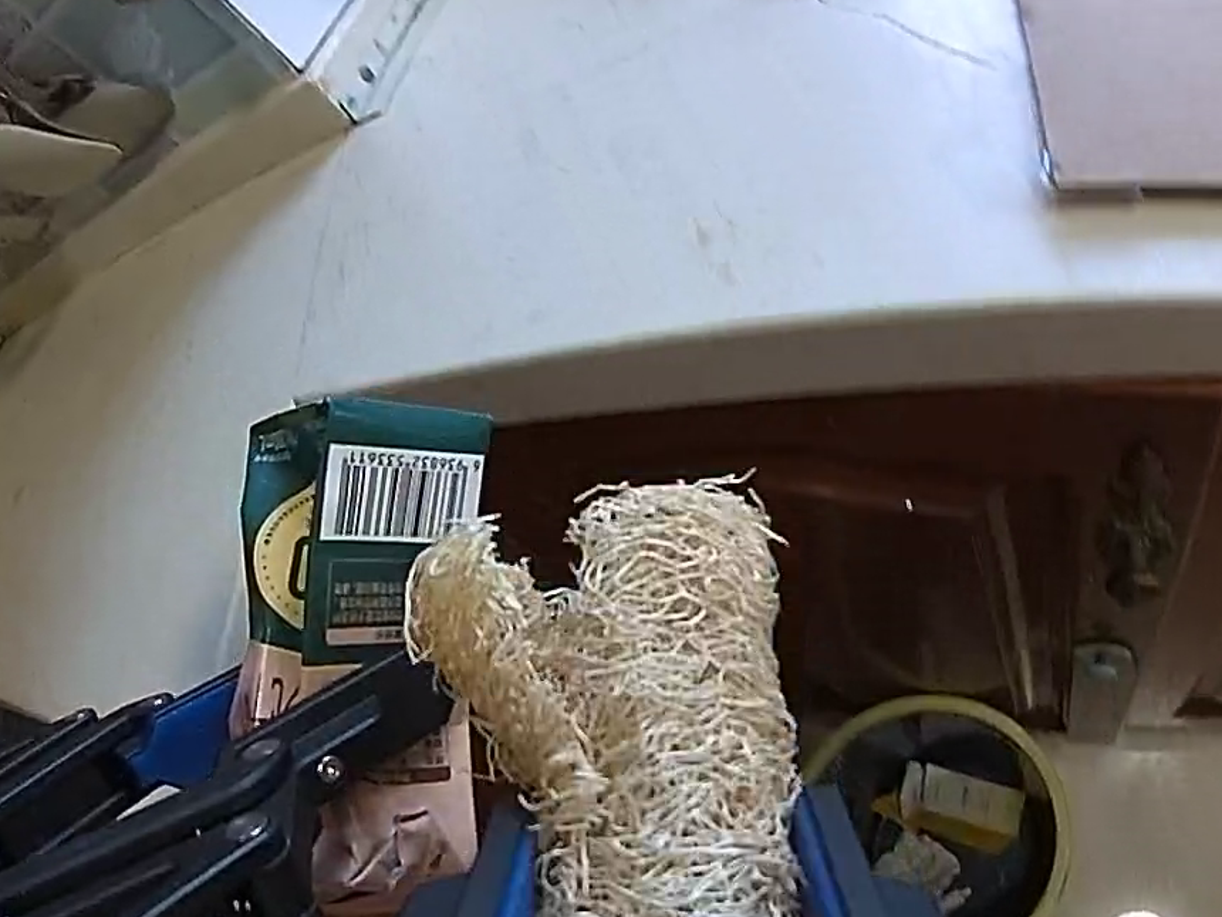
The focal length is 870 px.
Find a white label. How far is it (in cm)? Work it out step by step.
Position in the image: (377, 492)
Endpoints: (398, 540), (404, 449)
Apparent span = √((404 − 398)² + (540 − 449)²) = 91 px
True span ≈ 1.8 cm
Distance = focal length × true span / apparent span = 870 × 1.8 / 91 = 17.2 cm
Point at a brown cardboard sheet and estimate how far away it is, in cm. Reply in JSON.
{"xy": [1221, 36], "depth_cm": 19.7}
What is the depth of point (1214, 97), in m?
0.19
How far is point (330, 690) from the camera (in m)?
0.15
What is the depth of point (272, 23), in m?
0.35
